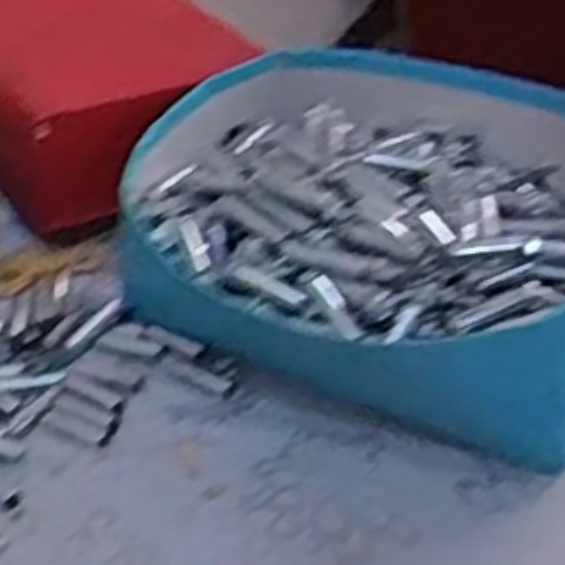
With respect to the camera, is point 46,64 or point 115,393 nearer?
point 115,393

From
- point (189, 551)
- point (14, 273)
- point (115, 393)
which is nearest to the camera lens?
point (189, 551)

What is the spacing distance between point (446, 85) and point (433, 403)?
0.816 feet

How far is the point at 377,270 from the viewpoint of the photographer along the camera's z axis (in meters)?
0.632

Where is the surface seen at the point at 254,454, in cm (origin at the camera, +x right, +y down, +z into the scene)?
(-1.5, 9.3, 65.9)

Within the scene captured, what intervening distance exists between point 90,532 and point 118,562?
2.7cm

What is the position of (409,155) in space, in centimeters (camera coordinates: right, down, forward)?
(7.5, -7.5, 72.8)

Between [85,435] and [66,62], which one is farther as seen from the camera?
[66,62]

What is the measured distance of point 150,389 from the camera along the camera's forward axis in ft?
2.274

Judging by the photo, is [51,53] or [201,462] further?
[51,53]

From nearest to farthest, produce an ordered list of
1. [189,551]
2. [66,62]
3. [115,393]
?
[189,551] → [115,393] → [66,62]

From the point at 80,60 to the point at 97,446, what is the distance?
0.342 meters

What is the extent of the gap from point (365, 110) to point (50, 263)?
230 mm

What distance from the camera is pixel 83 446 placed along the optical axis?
0.662 metres

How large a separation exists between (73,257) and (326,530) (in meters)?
0.291

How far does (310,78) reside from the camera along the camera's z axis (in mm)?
806

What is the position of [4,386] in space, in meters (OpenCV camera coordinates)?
(-0.159, 0.059, 0.692)

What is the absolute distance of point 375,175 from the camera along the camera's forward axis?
2.302 feet

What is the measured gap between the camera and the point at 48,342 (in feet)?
2.442

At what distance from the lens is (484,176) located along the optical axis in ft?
2.347

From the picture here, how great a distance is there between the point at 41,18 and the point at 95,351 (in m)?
0.313

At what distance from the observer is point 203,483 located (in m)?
0.643

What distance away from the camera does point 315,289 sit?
631mm
